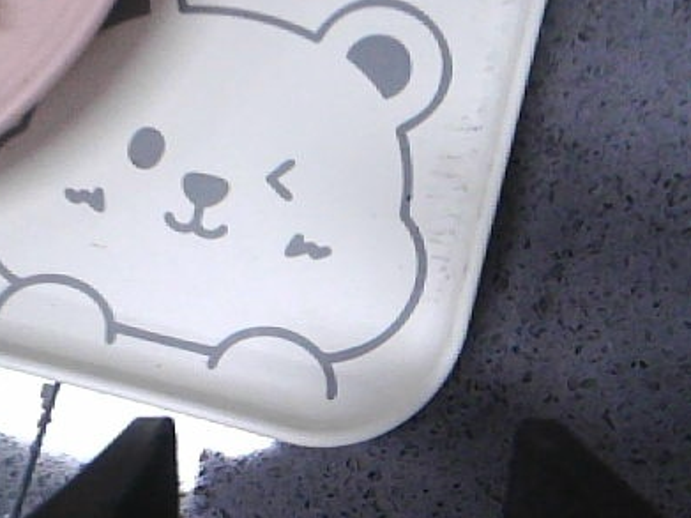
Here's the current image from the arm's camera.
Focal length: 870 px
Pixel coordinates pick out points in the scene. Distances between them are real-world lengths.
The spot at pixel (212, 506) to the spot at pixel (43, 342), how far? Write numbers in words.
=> Six centimetres
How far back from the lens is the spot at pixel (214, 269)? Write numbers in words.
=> Twenty-one centimetres
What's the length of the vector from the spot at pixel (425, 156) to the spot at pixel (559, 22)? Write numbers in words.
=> Five centimetres
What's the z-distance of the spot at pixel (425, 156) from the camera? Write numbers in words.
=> Twenty-one centimetres
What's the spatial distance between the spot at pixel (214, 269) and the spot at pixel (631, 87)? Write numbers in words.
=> Eleven centimetres
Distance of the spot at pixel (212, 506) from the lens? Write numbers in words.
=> Twenty-one centimetres
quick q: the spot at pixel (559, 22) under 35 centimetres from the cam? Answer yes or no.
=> Yes
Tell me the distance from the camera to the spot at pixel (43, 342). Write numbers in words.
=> Twenty-one centimetres
